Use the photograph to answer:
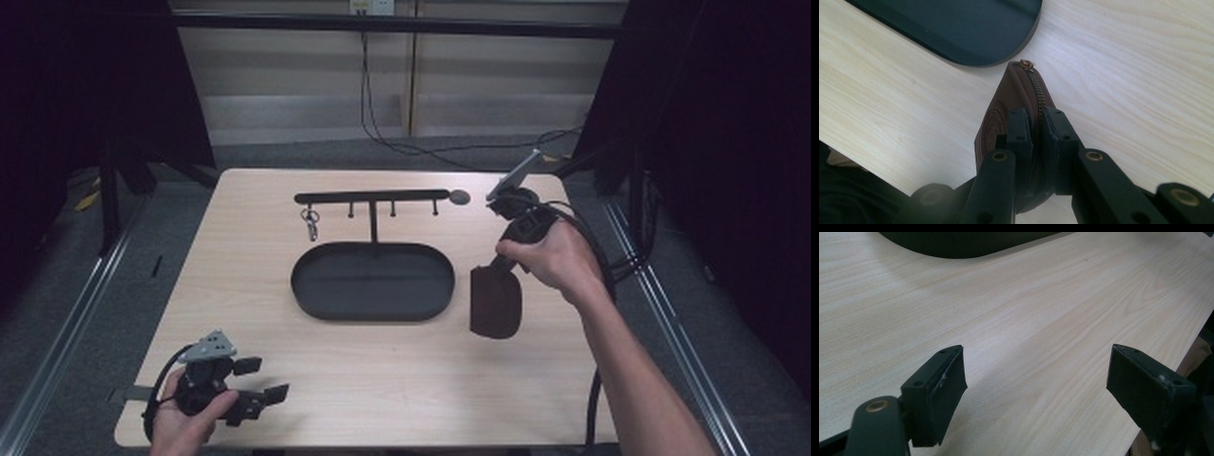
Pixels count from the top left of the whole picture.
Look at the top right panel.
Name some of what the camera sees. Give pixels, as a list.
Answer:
- pouch [1006, 116]

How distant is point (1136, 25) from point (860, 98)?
369mm

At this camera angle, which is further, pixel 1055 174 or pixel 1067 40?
pixel 1067 40

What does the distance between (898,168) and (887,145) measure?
0.04 meters

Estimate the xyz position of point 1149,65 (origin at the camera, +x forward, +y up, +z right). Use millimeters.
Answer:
(236, 54, 156)

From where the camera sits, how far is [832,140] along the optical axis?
29.4cm

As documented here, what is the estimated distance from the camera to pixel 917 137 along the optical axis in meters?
0.28

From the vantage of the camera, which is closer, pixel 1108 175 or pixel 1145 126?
pixel 1108 175

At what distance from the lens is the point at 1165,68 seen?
0.23 metres

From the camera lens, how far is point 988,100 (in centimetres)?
26.1

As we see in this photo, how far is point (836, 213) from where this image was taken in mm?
381

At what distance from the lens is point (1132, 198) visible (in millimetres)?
51

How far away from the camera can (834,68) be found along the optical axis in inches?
10.99

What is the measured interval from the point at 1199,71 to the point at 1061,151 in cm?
25.4

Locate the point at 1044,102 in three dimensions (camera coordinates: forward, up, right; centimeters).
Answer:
(12.4, 0.6, 1.7)

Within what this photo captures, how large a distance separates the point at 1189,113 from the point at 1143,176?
9.3 centimetres

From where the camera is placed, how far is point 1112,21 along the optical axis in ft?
0.77

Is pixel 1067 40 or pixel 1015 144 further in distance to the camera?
pixel 1067 40
